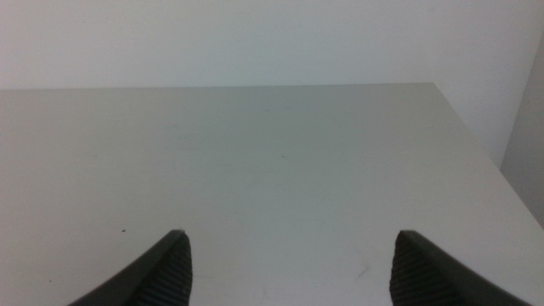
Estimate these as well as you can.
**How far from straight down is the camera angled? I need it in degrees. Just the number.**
59

